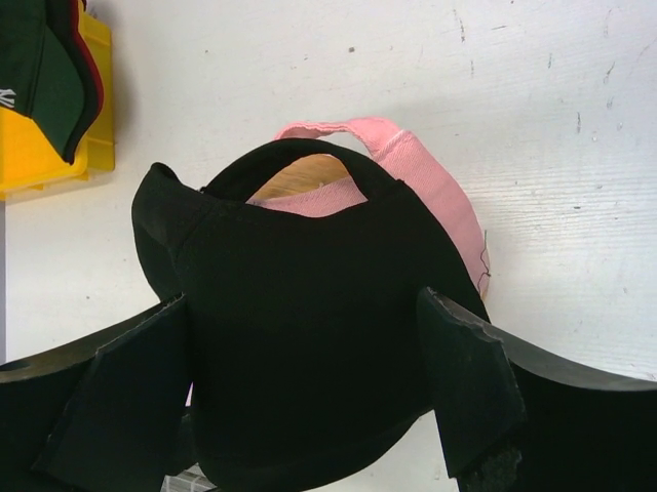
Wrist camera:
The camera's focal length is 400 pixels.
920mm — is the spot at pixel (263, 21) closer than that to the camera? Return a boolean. True
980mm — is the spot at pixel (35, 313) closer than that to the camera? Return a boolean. True
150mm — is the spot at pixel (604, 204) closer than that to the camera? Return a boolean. False
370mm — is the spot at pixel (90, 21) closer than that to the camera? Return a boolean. False
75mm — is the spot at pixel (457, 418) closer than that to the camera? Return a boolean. False
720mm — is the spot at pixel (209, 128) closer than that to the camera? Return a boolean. True
